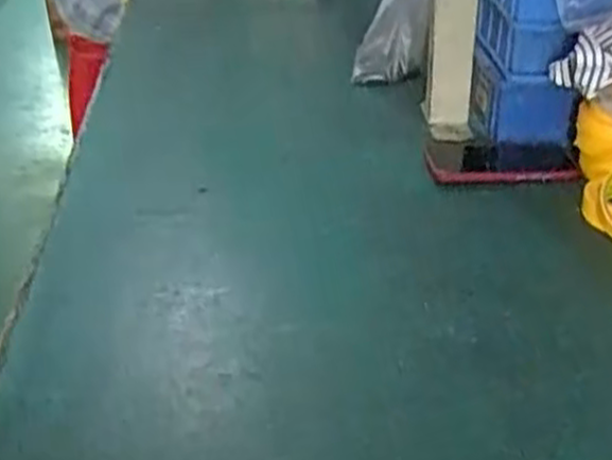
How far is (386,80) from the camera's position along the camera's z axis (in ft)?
3.984

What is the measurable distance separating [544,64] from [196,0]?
0.952 meters

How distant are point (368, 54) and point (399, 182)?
0.760ft

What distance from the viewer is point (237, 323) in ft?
2.212

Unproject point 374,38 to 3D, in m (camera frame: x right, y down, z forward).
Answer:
(0.100, -0.268, 1.198)

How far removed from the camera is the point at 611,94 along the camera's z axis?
33.63 inches

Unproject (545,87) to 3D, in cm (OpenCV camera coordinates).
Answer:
(27.8, -16.5, 95.0)

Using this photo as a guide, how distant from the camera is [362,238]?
2.873 feet

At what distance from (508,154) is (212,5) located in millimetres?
904

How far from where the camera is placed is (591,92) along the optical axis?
852 millimetres

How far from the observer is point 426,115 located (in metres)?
1.086

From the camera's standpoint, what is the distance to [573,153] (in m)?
0.967

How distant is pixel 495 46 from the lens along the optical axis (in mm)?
1005

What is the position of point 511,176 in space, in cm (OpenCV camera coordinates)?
(22.7, -5.9, 89.9)

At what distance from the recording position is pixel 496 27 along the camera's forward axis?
0.991 m
